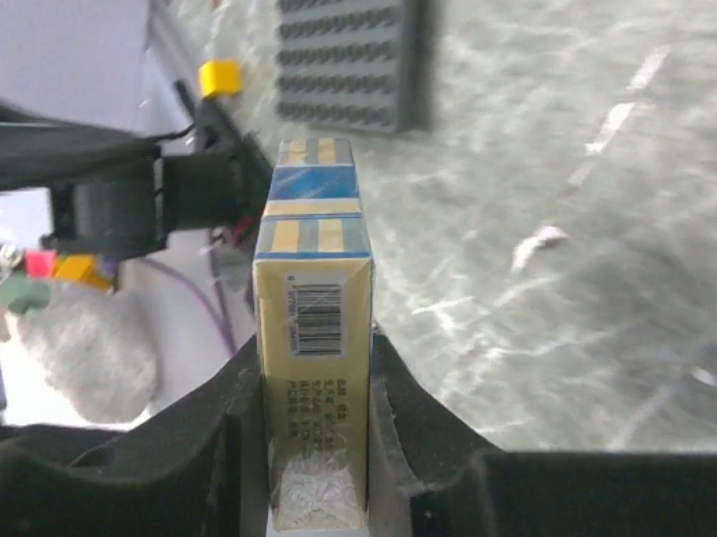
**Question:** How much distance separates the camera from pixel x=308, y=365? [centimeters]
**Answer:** It's 11.2 centimeters away.

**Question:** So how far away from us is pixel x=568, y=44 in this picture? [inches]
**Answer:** 9.4 inches, roughly.

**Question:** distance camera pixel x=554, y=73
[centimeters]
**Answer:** Depth: 24.5 centimeters.

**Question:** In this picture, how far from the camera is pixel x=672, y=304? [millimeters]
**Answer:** It's roughly 217 millimeters from the lens.

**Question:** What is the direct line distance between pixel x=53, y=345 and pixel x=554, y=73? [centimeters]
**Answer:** My estimate is 70.2 centimeters.

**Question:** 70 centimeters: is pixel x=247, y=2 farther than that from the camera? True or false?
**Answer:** false

